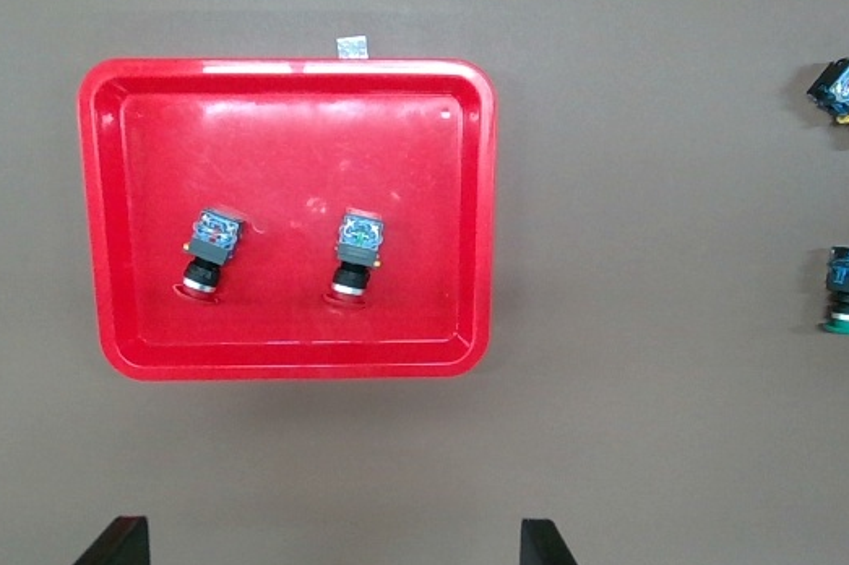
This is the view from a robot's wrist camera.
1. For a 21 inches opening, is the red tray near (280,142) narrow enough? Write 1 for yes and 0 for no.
1
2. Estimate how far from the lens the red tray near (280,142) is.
20.8 inches
